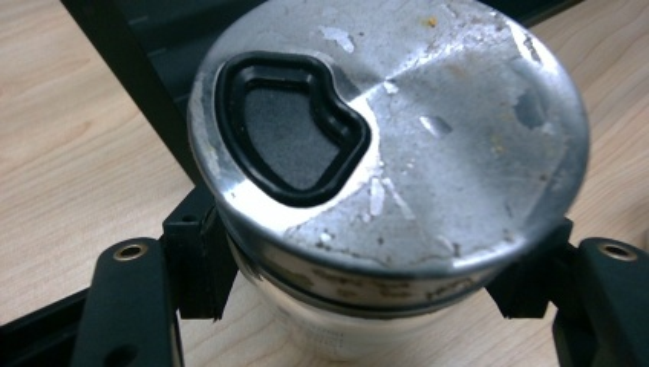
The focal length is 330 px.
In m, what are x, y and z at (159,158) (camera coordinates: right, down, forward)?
(-0.082, -0.013, 0.166)

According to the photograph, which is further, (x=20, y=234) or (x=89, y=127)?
(x=89, y=127)

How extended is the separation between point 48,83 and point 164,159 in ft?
0.326

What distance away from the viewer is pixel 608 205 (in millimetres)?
154

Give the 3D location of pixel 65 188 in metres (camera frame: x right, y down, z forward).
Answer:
(-0.123, 0.003, 0.157)

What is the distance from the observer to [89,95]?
189 millimetres

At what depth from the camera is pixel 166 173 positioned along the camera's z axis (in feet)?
0.529

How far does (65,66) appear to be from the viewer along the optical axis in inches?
7.93

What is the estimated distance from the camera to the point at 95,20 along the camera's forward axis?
7.8 cm

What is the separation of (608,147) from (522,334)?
4.54 inches

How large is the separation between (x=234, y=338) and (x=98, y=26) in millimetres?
108

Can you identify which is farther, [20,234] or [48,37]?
[48,37]

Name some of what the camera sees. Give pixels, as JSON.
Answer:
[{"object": "lid", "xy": [391, 138]}]

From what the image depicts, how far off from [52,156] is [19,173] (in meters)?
0.016

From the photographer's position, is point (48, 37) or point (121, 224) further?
point (48, 37)

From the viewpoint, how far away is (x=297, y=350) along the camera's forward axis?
0.121 meters

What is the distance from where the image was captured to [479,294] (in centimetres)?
13.1

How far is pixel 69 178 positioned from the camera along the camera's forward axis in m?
0.160
